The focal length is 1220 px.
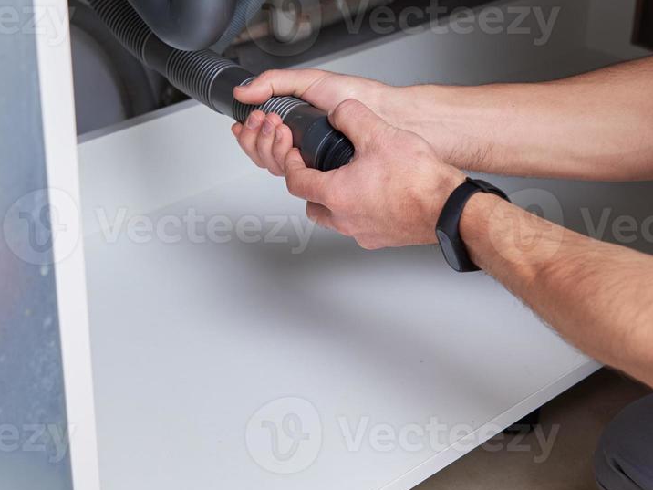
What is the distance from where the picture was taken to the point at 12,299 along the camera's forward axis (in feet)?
2.48

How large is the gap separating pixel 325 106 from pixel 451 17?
71 cm

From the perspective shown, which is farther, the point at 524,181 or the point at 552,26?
the point at 552,26

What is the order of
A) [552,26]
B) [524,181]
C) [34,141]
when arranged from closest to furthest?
[34,141] → [524,181] → [552,26]

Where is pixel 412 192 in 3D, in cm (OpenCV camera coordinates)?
(7, -4, 94)

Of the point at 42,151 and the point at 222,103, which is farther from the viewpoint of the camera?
the point at 222,103

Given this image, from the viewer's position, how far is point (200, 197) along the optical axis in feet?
5.06

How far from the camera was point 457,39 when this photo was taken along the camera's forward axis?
1.75m

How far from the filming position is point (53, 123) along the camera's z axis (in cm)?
73

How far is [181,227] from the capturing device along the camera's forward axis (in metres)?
1.48

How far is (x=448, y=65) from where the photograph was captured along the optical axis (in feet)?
5.73

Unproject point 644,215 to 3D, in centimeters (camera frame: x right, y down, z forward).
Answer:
(41, -4, 156)

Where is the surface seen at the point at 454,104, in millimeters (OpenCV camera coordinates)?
(119, -130, 1131)

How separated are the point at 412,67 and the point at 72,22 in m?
0.48

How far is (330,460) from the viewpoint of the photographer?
116 centimetres

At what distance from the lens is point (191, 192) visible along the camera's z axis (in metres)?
1.54

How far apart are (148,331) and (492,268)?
0.52 metres

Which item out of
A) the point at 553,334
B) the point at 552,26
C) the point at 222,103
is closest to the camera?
the point at 222,103

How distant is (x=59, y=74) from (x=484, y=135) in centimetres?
51

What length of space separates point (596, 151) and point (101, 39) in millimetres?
657

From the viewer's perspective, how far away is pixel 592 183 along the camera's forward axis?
1.63 meters

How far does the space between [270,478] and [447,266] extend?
1.42 feet

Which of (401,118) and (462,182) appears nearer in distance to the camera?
(462,182)
